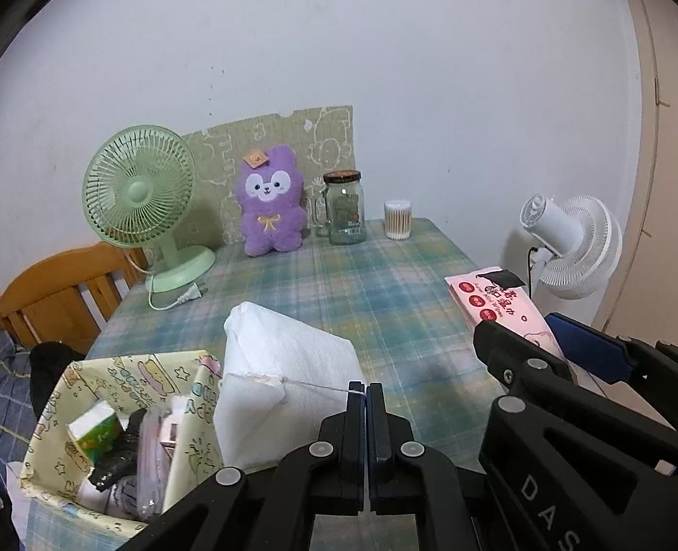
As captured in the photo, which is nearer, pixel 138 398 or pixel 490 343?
pixel 490 343

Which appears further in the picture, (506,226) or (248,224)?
(506,226)

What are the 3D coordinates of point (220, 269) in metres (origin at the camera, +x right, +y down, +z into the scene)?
(-0.238, -0.016, 0.564)

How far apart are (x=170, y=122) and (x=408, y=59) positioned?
53.2 centimetres

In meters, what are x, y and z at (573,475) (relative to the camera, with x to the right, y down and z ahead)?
(0.043, 0.035, 0.032)

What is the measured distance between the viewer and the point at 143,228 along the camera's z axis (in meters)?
0.428

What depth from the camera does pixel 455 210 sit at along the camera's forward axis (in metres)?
0.709

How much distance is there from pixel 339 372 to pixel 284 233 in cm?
47.6

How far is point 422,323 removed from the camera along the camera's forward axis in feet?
1.190

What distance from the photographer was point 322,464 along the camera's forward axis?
6.6 cm

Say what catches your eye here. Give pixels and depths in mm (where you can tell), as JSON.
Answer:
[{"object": "green-and-white carton", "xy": [95, 432]}, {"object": "white fan", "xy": [574, 251], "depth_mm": 550}, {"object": "green fan", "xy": [141, 193], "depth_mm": 392}, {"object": "bag", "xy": [150, 466], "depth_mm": 160}, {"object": "table", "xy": [358, 285], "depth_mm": 456}]

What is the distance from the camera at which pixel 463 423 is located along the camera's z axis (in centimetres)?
23.2

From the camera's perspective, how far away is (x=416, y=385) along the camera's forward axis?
280mm

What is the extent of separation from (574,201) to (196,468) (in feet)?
2.977

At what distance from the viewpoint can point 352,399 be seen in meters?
0.103

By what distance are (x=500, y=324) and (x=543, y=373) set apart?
4.5cm

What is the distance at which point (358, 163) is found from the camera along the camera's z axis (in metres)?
0.632

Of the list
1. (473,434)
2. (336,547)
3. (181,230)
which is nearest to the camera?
(336,547)
